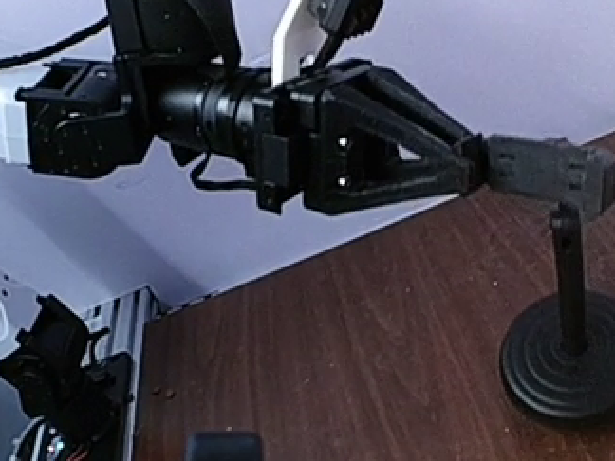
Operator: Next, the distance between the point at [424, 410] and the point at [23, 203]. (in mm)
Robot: approximately 507 millimetres
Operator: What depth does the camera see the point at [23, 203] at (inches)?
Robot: approximately 27.8 inches
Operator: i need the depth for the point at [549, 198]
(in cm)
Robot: approximately 29.6 centimetres
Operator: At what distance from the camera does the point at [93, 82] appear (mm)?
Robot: approximately 384 millimetres
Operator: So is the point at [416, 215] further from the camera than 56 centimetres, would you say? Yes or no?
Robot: yes
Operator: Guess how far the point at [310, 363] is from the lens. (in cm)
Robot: approximately 58.5 centimetres
